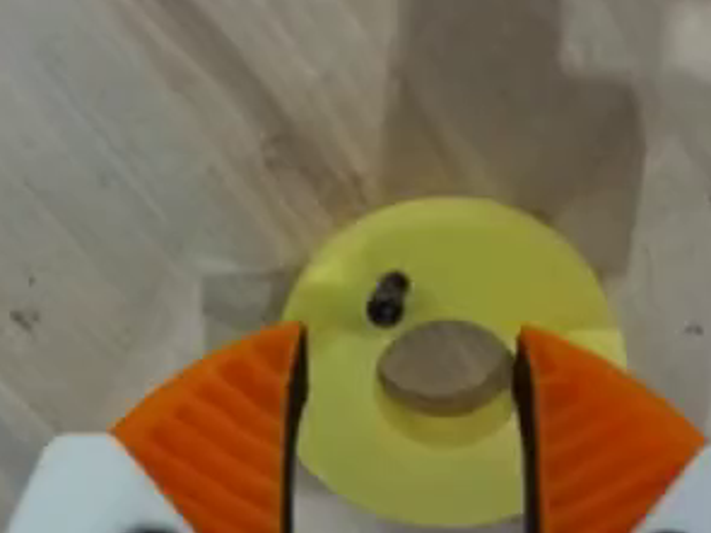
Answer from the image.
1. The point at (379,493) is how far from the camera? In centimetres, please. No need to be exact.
Around 23 cm.
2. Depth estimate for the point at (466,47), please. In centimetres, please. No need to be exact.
Around 20 cm.
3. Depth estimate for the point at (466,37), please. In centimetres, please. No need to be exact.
Around 20 cm.
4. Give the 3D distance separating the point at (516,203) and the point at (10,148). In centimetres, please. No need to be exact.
Around 12 cm.
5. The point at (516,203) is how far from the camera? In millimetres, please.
Around 215 mm.
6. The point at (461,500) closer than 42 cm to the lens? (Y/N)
Y.
